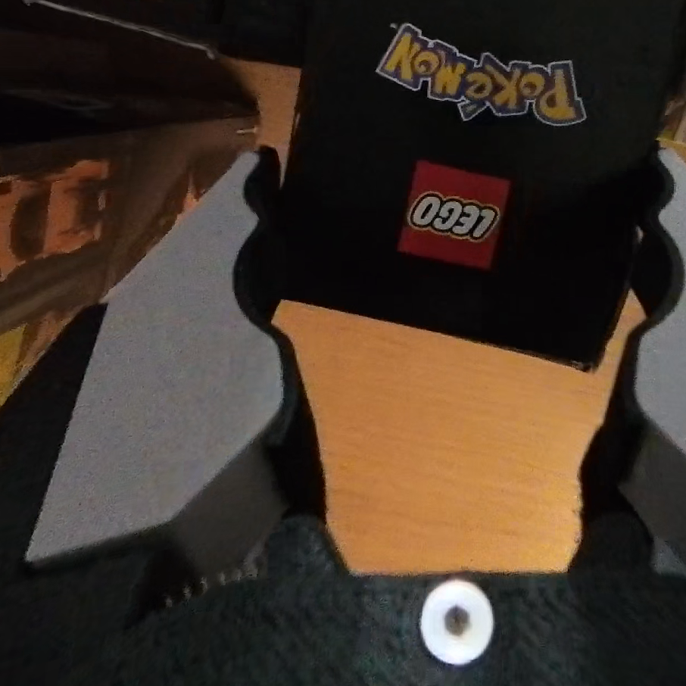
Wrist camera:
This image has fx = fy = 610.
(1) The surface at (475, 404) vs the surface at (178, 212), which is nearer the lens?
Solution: surface at (178, 212)
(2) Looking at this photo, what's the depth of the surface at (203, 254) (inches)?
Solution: 4.1
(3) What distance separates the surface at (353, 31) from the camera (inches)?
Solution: 4.2
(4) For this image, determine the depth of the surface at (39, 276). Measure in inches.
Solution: 8.4
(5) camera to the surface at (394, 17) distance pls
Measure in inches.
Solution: 4.1
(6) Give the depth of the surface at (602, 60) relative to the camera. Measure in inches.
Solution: 4.0
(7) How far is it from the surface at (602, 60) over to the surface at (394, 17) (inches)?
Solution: 1.6
